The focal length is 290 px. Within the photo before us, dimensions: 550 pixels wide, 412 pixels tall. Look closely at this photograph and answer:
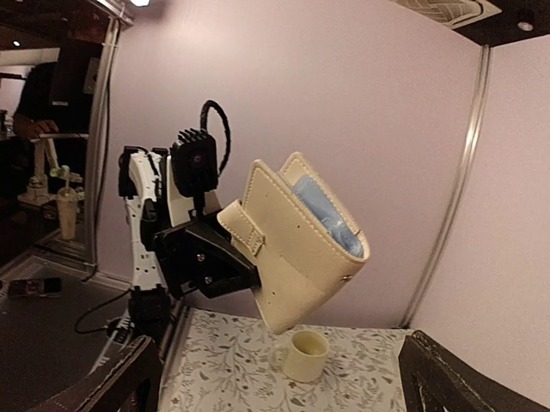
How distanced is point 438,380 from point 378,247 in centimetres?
78.5

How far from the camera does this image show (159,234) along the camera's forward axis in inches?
9.24

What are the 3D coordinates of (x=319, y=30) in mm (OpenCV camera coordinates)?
(106, -429, 630)

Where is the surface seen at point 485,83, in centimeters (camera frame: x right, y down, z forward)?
(61.6, -35.7, 66.2)

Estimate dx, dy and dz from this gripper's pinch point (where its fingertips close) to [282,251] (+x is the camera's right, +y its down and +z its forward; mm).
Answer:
(2, -25, 78)

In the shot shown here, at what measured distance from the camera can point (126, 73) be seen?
632 mm

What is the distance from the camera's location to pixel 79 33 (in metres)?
0.605

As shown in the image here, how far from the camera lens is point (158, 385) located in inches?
3.54

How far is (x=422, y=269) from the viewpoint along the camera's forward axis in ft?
2.751

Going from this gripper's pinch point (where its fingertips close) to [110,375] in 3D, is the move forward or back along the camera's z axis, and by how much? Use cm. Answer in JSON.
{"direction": "back", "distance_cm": 3.0}

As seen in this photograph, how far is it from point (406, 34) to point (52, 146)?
138.8 cm

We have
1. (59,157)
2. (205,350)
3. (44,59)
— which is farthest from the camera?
(59,157)

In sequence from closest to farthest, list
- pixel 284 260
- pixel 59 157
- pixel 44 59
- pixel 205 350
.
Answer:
pixel 284 260
pixel 205 350
pixel 44 59
pixel 59 157

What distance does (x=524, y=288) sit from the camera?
475 millimetres

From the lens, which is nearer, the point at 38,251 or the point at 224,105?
the point at 224,105

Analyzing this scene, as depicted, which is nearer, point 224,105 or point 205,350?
point 205,350

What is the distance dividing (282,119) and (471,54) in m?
0.609

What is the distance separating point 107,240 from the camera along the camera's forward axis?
749 mm

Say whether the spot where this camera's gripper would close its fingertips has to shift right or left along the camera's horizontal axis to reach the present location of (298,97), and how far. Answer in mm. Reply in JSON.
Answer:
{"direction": "right", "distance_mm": 53}

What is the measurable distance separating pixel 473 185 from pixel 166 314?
86.3cm

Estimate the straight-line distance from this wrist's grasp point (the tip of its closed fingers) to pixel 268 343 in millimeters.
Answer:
653

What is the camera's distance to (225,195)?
74.0cm

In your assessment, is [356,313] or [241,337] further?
[356,313]

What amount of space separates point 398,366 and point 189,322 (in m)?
0.559

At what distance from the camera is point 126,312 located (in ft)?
2.104

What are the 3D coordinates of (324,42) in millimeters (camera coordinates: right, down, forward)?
(118, -399, 640)

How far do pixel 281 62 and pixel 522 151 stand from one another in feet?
2.121
